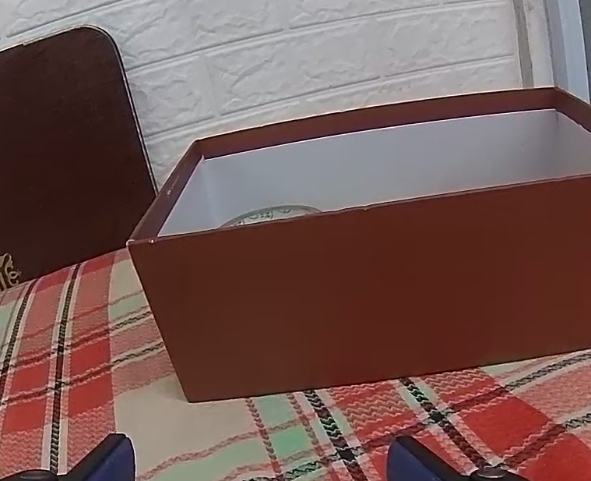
**Any idea how far the point at column 54, row 223 is from the point at column 201, row 313 (cm)? Answer in a sentence.**
The distance is about 34.4 centimeters.

**Report the depth value at the point at column 497, row 295. Report lengths in cm. Tell me briefly.**
27.9 centimeters from the camera.

**Tell me how far into the scene the point at column 230, row 430 sits, measured from the camera. Report lengths in cm. Tell me briefly.**
Somewhere near 29.2 centimeters.

